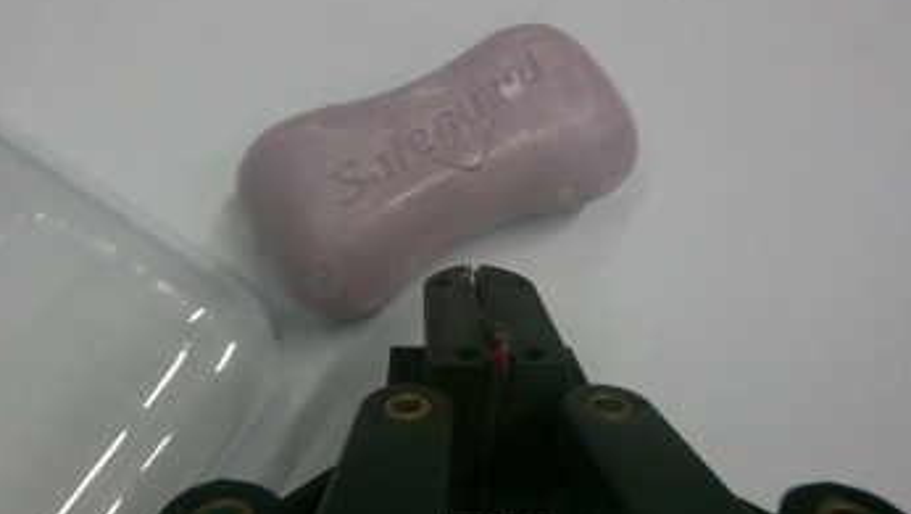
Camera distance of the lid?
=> Around 13.6 cm.
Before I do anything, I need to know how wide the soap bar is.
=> Roughly 3.9 cm.
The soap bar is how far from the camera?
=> 12.4 cm, roughly.
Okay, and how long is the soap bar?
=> 8.9 cm.
